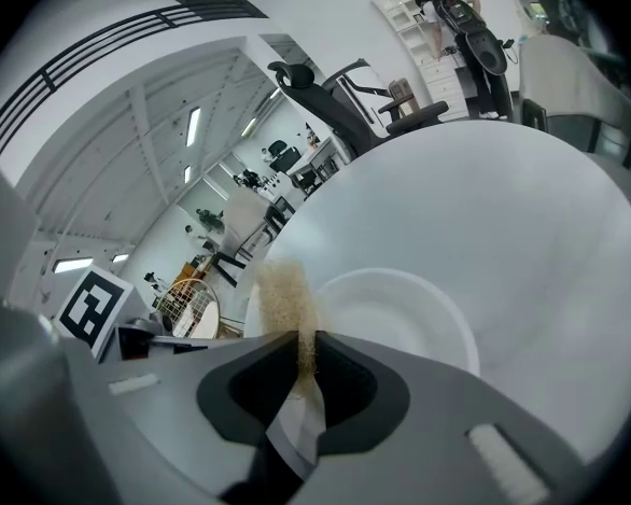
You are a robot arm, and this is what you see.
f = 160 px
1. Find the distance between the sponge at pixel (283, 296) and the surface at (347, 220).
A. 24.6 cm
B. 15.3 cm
B. 15.3 cm
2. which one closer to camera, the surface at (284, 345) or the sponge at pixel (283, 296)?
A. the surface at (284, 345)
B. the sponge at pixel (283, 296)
A. the surface at (284, 345)
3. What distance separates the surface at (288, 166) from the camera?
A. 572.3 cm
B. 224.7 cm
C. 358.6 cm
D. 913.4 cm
B. 224.7 cm
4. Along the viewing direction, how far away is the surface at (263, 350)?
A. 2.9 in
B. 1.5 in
A. 2.9 in
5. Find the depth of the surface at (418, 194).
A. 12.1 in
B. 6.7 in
B. 6.7 in
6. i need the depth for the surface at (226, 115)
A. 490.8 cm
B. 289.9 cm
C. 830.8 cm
B. 289.9 cm
